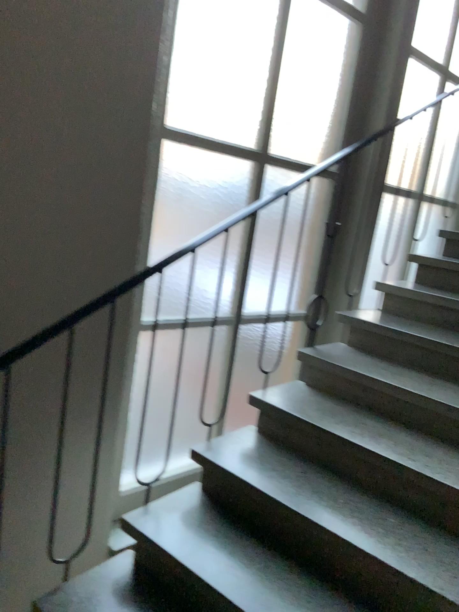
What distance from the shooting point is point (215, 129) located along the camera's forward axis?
7.84 ft

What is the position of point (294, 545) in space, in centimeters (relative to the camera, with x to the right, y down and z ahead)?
(21, 81, 168)

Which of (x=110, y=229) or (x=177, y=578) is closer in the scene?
(x=177, y=578)

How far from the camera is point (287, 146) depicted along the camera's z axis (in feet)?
8.93

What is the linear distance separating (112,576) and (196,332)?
3.85 feet

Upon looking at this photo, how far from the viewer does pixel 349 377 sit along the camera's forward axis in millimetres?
2189

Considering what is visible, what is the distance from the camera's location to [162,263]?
176cm

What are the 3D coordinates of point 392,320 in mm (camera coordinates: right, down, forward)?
(860, 111, 2699)

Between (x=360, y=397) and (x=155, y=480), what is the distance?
0.95 metres

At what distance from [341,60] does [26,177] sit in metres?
2.11

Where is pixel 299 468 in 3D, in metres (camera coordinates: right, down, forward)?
(0.26, 0.63, 1.91)

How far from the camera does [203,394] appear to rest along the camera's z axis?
2730 millimetres

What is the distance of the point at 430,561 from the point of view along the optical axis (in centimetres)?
150

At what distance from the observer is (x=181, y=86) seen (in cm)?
221

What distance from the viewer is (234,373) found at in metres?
2.82

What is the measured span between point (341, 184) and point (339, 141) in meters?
0.25

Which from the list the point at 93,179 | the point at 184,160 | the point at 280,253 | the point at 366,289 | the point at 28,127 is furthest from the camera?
the point at 280,253

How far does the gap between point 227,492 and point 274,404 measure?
0.41 meters

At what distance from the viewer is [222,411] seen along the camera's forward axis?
283 cm

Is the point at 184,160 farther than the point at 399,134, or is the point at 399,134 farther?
the point at 399,134

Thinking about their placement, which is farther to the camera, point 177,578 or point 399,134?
point 399,134

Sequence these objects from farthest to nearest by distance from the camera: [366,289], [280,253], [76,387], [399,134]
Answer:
[399,134]
[280,253]
[366,289]
[76,387]

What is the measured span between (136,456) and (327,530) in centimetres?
102
